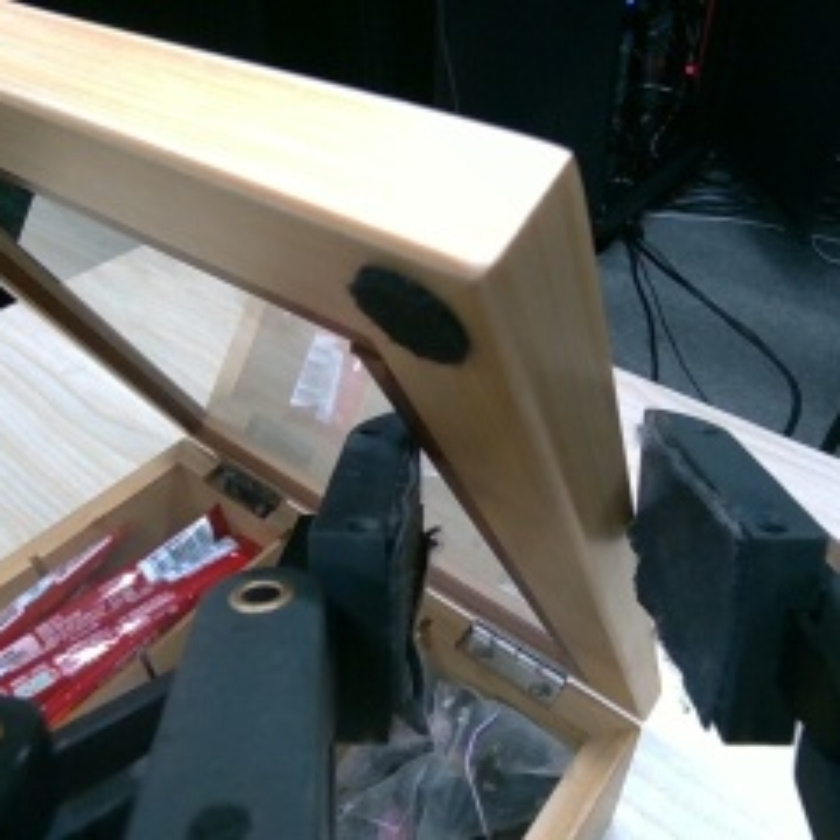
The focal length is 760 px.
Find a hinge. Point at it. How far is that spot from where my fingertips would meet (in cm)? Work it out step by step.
Where the fingertips would meet: at (524, 463), depth ≈ 11.2 cm
Hinge: at (498, 652), depth ≈ 26.3 cm
Forward = object depth − fingertip depth = 26.3 − 11.2 = 15.1 cm
Right of the fingertips ≈ 0.3 cm
Down from the fingertips ≈ 7.4 cm
Distance = √(forward² + right² + down²) = √(15.1² + 0.3² + 7.4²) = 16.8 cm
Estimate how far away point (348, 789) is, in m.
0.251
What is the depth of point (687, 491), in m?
0.083
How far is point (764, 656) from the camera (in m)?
0.075
